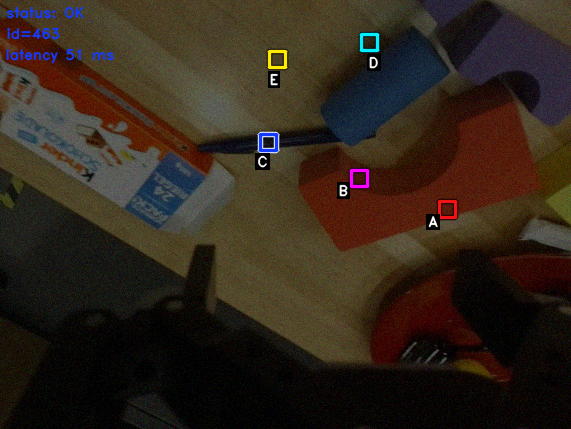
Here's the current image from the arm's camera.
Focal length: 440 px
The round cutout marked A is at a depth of 32 cm.
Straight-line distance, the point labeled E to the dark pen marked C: 6 cm.
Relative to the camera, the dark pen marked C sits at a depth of 34 cm.
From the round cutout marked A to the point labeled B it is 7 cm.
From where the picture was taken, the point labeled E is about 31 cm away.
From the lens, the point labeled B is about 34 cm away.
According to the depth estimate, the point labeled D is 30 cm from the camera.
